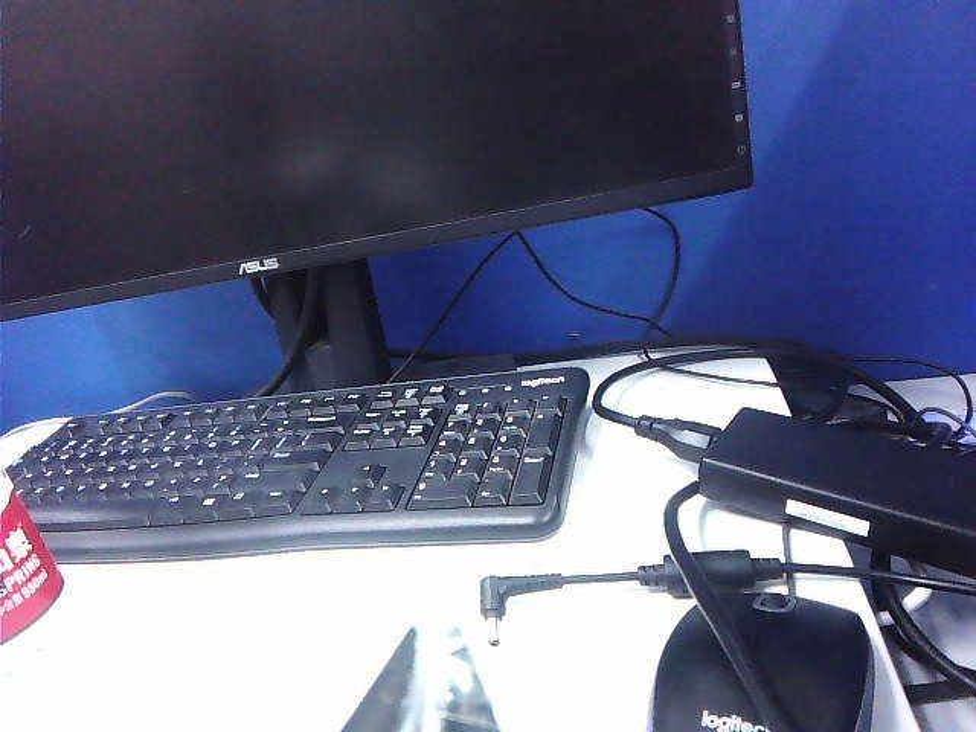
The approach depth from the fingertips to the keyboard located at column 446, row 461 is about 24.7 cm.
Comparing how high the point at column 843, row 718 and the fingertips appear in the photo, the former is lower.
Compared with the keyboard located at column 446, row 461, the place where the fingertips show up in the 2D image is lower.
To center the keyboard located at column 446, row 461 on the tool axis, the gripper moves 2.5 cm left and 17.4 cm down.
